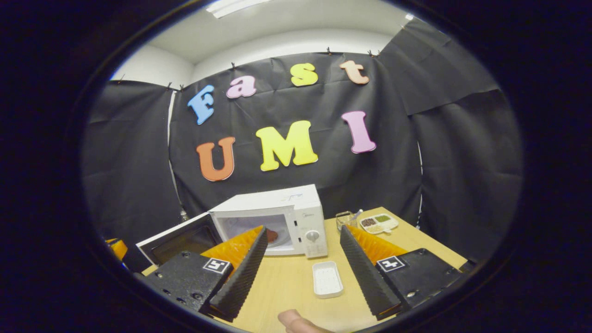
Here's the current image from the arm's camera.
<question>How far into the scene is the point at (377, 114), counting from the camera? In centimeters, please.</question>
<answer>82.6</answer>
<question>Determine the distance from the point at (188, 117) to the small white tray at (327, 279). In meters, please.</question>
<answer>1.267</answer>
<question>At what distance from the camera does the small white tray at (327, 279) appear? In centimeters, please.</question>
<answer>30.2</answer>
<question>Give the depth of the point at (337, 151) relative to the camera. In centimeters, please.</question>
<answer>87.1</answer>
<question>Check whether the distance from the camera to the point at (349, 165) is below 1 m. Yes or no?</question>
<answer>Yes</answer>
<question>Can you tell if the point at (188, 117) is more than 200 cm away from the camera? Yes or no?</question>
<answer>No</answer>
